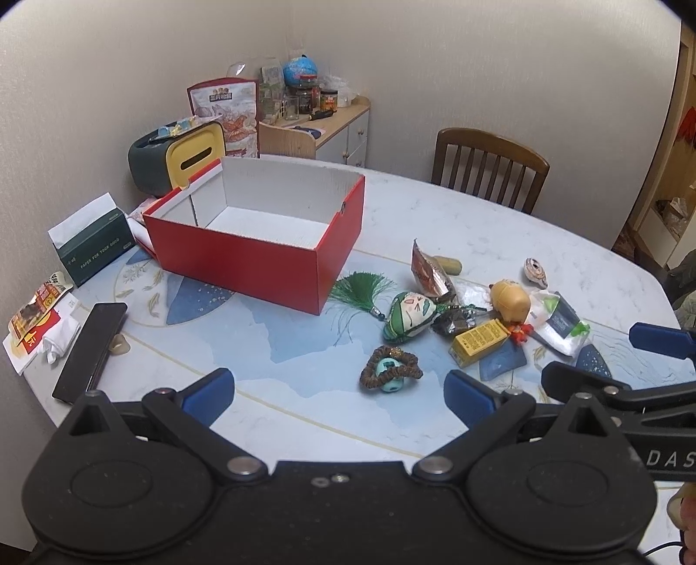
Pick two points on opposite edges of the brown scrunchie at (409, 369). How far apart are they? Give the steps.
Real size: about 6.5 cm
Edges: (362, 370), (417, 358)
Size in the image = sqrt((417 - 362)^2 + (370 - 358)^2) = 56 px
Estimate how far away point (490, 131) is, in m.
1.092
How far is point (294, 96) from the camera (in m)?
0.997
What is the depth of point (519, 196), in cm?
113.7
